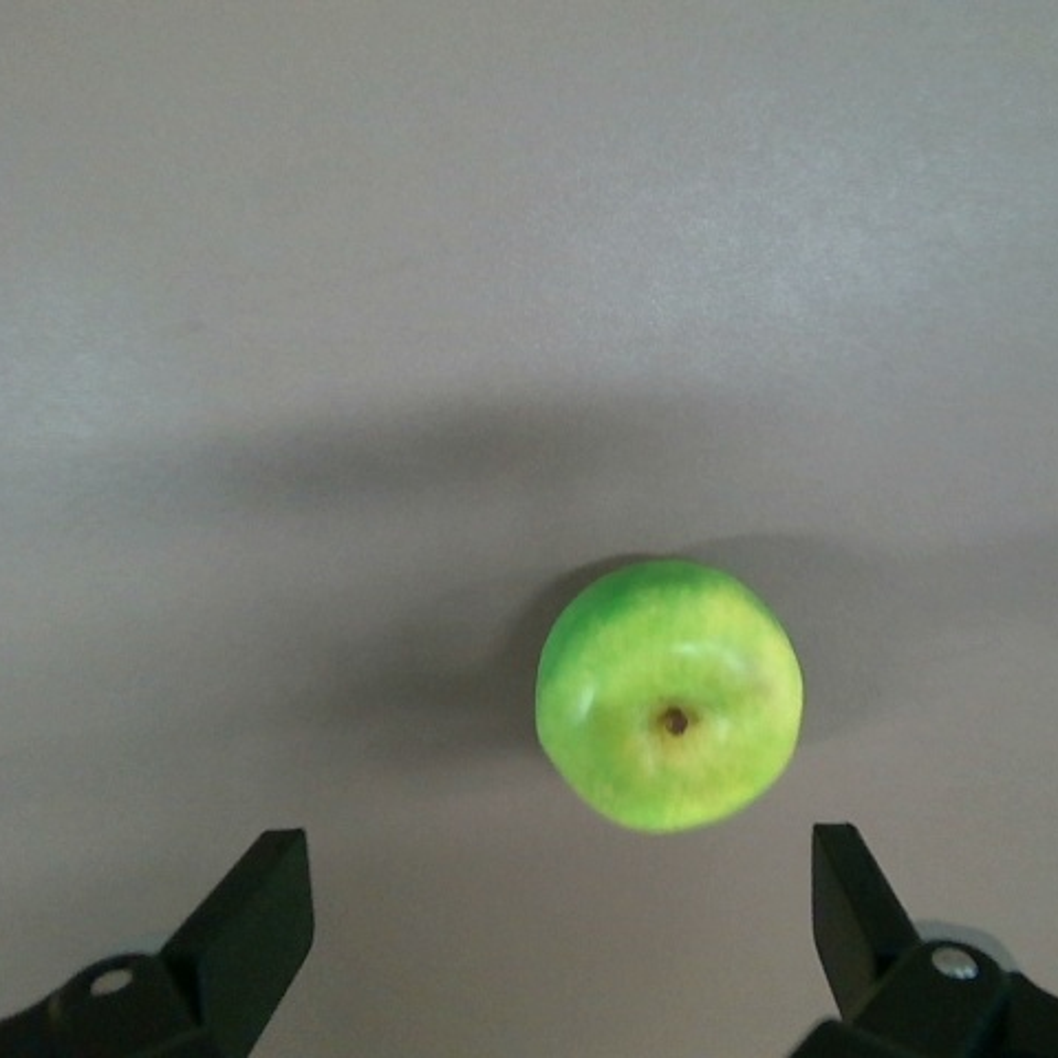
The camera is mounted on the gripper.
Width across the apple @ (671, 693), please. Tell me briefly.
The breadth of the apple @ (671, 693) is about 8.1cm.
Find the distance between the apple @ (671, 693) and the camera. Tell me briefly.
The photo places the apple @ (671, 693) at a depth of 24.7cm.
